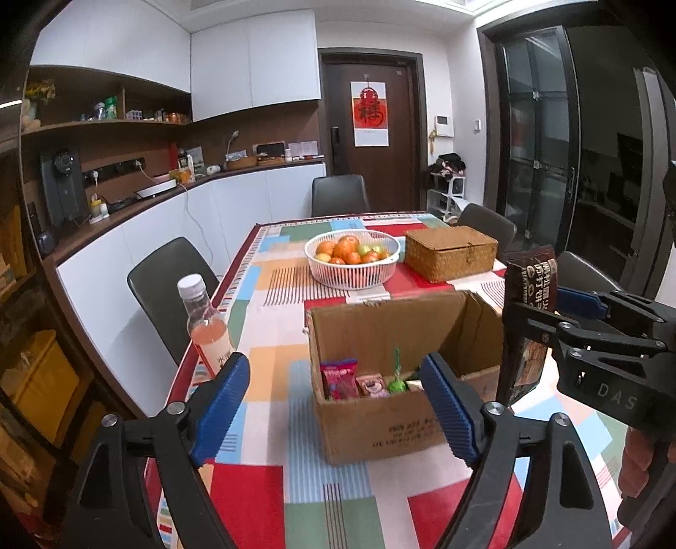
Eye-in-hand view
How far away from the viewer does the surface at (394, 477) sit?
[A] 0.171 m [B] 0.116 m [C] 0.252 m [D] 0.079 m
[C]
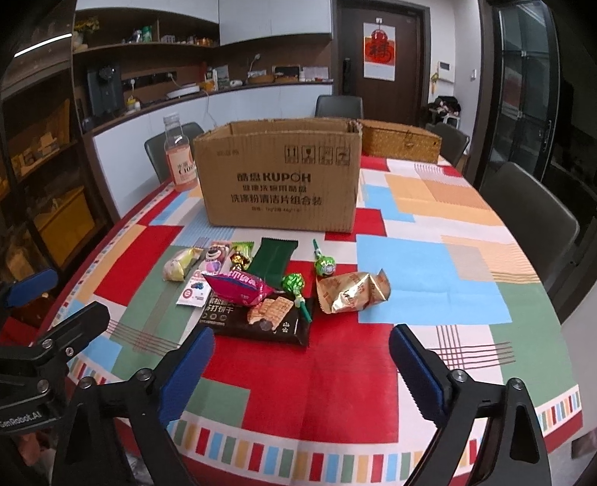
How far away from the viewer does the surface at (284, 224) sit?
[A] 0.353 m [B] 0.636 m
[A]
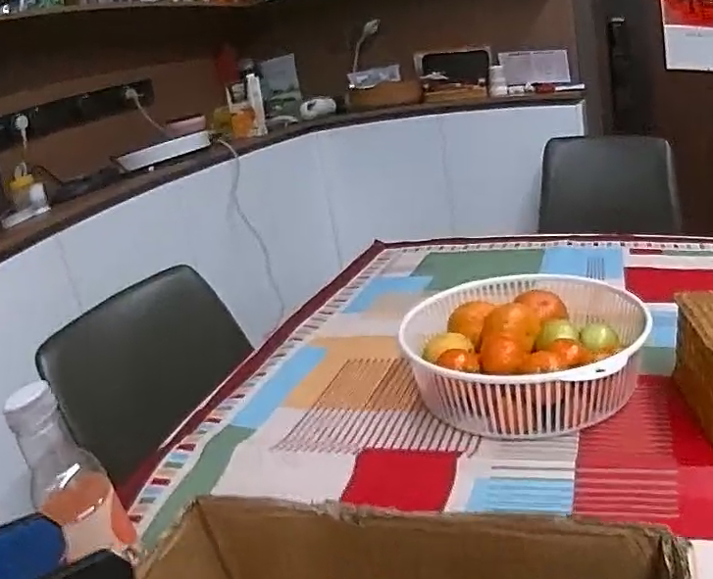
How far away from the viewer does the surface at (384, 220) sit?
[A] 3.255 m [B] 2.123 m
[B]
